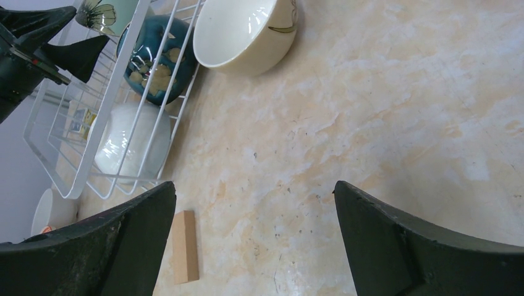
### My fingers vs the dark blue bowl seen at (155, 23): how far apart, left to right?
13 centimeters to the left, approximately.

### Before grasping the beige bowl seen at (245, 28), should you move the gripper right?
no

### What advance is still needed to bring the fingertips level with the dark blue bowl seen at (155, 23)?
About 25 centimeters, forward only.

